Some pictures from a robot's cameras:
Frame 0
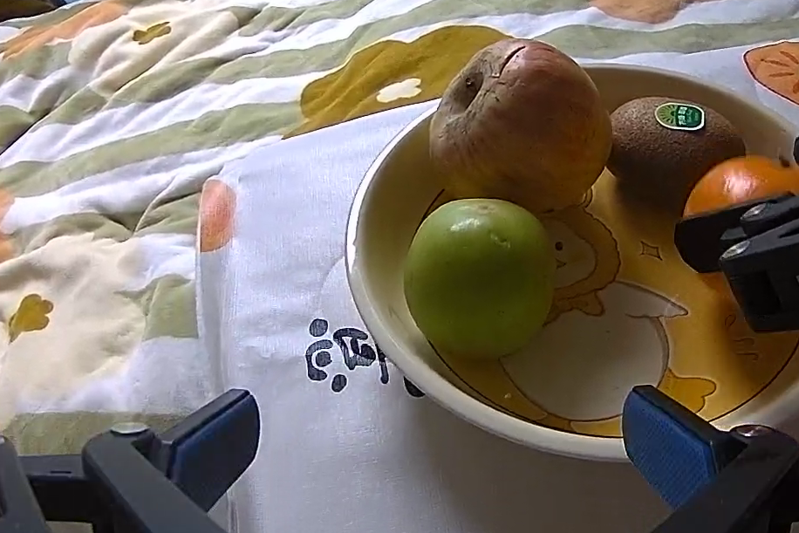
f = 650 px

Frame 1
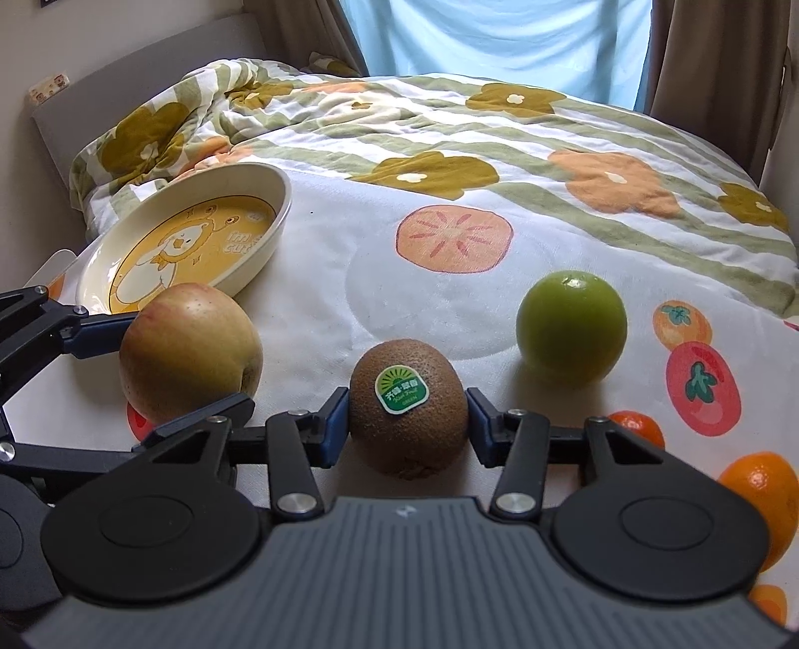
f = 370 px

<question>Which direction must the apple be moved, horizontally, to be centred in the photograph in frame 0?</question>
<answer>left</answer>
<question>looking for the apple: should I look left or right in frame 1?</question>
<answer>left</answer>
